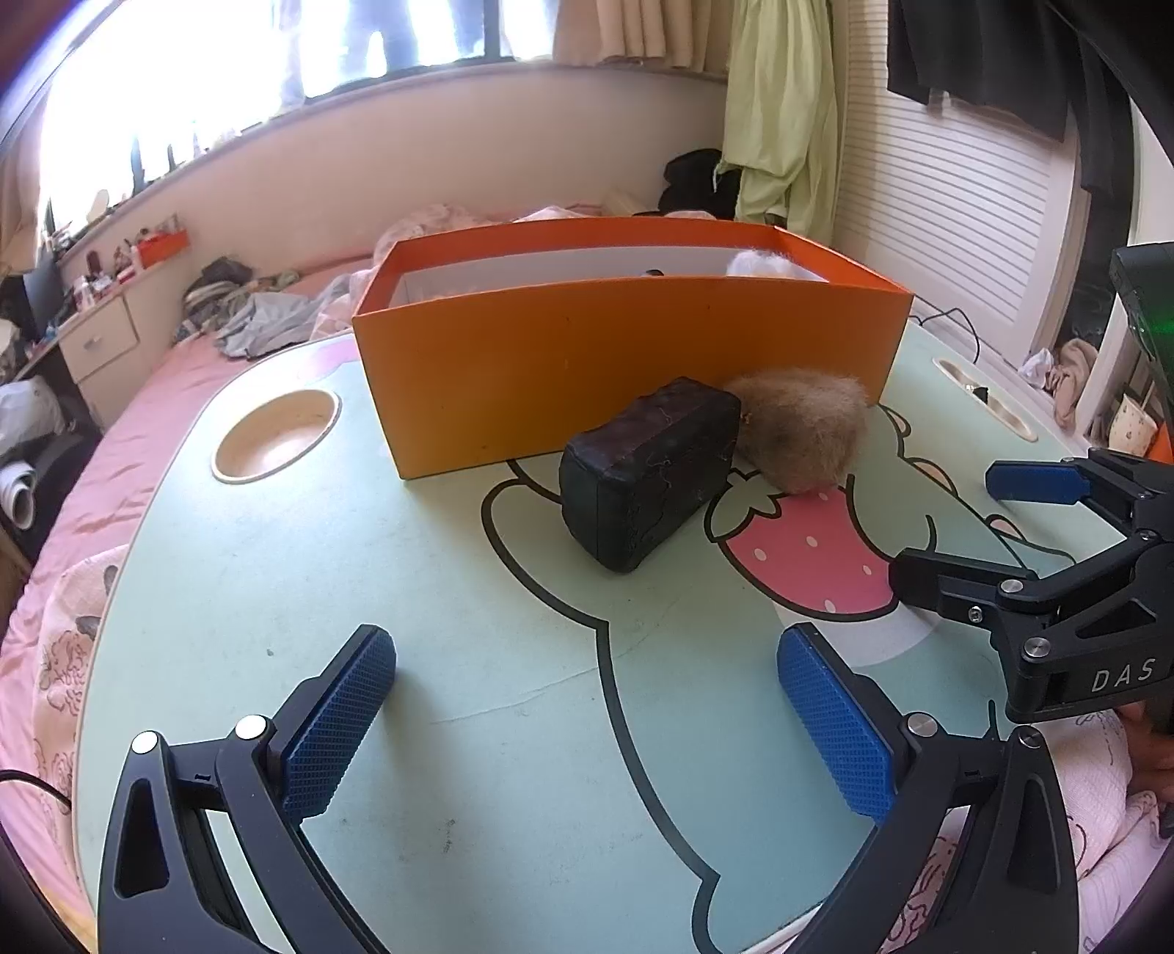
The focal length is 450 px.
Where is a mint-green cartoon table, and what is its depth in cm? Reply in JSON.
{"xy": [367, 588], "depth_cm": 12.7}
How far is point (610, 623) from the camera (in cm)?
12.0
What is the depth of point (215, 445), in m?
0.191
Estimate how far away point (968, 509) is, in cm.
14.8
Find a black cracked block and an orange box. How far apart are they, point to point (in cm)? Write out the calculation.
Black cracked block: pixel (646, 470), depth ~ 10.9 cm
Orange box: pixel (624, 368), depth ~ 15.1 cm
Gap in the image plane ~ 3.8 cm
Depth gap = 15.1 - 10.9 = 4.2 cm
Straight-line distance = sqrt(gap in the image plane**2 + depth gap**2) = sqrt(3.8**2 + 4.2**2) = 5.7 cm
